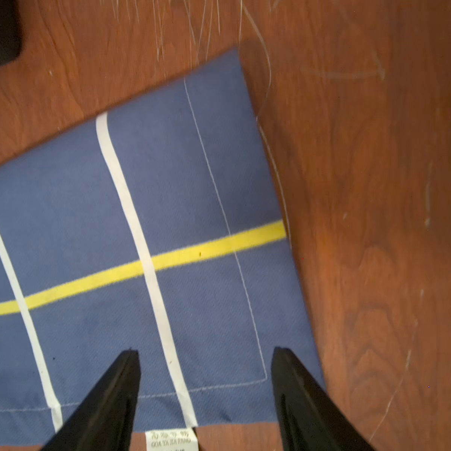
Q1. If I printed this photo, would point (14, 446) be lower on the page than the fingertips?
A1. Yes.

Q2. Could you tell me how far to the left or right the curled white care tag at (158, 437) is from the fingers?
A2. 1.5 inches to the left.

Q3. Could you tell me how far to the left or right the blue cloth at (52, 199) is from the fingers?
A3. 4.6 inches to the left.

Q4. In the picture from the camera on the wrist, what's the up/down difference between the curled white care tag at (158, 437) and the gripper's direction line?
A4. 5.0 inches down.

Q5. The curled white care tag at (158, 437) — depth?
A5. 7.3 inches.

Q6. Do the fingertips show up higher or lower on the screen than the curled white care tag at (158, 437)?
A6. Higher.

